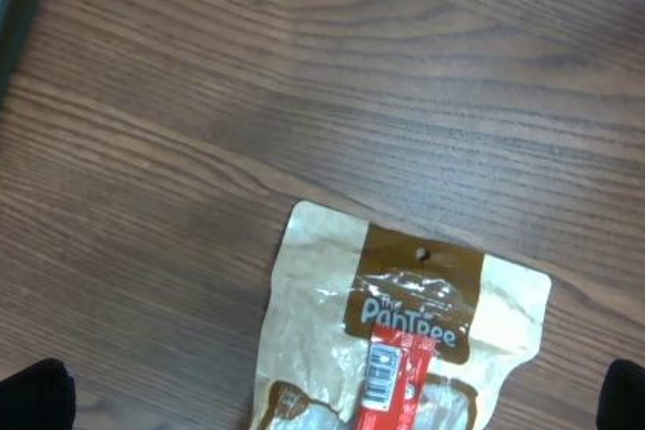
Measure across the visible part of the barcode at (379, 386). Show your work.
True span ≈ 3.3 cm
Opposite edges: (376, 409), (386, 346)
Span in pixels = sqrt((386 - 376)^2 + (409 - 346)^2) = 64 px
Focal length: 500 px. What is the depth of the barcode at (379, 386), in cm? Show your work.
Depth = focal length * true span / span in pixels = 500 * 3.3 / 64 = 25.8 cm
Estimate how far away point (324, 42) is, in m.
0.285
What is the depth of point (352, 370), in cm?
26.2
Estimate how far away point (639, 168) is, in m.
0.288
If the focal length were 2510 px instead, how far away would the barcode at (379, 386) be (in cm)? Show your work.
Depth = focal length * true span / span in pixels = 2510 * 3.3 / 64 = 129.4 cm
